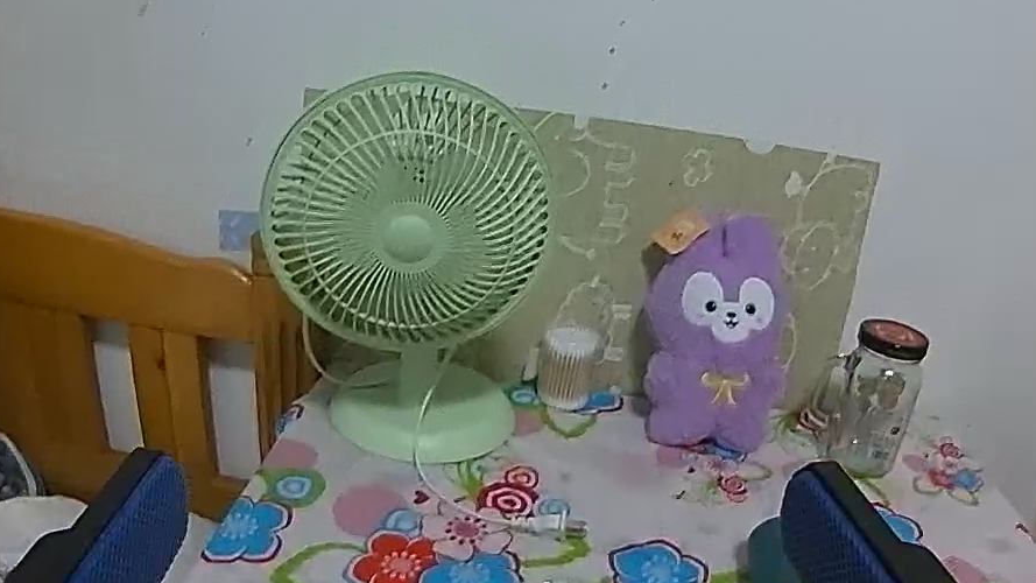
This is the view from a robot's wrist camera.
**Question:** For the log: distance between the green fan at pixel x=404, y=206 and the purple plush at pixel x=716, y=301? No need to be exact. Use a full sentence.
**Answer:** Between the green fan at pixel x=404, y=206 and the purple plush at pixel x=716, y=301, the distance is 32 cm.

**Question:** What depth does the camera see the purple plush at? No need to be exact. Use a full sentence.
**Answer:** From the lens, the purple plush is about 64 cm away.

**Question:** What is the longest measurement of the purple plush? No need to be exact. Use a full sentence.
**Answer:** The true length of the purple plush, not its pixel size, is 21 cm.

